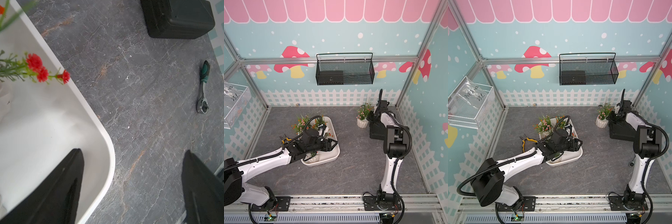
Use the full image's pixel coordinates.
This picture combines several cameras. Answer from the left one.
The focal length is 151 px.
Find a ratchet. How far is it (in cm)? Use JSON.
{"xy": [203, 86], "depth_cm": 41.3}
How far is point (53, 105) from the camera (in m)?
0.20
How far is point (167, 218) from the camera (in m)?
0.30
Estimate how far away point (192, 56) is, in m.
0.41
